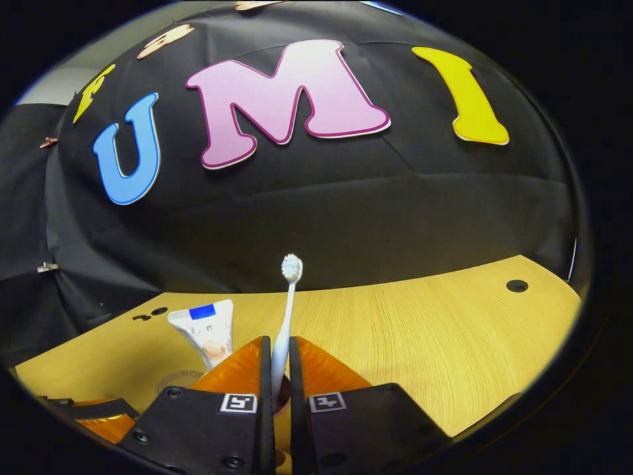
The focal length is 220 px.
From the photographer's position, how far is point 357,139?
316mm

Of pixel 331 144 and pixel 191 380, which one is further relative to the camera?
pixel 331 144

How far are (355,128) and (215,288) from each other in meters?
0.527

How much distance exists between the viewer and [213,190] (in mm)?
369

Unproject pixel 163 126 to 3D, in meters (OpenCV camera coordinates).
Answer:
(-0.320, -0.290, 0.313)

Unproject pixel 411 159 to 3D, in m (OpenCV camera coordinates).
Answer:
(0.170, -0.150, 0.319)

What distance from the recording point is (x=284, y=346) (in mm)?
120

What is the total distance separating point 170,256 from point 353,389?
555 millimetres

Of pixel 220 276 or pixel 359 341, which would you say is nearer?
pixel 359 341

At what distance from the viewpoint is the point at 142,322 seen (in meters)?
0.360

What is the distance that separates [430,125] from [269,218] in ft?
1.215

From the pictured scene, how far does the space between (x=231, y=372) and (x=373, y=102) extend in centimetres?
43.0

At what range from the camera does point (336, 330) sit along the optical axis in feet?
0.935

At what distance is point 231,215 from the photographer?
389mm

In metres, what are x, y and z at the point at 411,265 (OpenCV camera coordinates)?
(0.193, 0.061, 0.394)

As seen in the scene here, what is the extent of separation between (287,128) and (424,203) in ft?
0.914

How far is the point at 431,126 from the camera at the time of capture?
29.2cm

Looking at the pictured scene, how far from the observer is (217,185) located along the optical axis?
1.194 feet

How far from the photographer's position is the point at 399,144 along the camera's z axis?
0.312 meters

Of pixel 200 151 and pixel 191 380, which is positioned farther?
pixel 200 151

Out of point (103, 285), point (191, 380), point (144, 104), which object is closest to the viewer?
point (191, 380)

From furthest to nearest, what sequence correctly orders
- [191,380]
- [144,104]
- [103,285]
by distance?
[103,285]
[144,104]
[191,380]

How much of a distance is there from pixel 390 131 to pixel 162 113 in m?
0.478
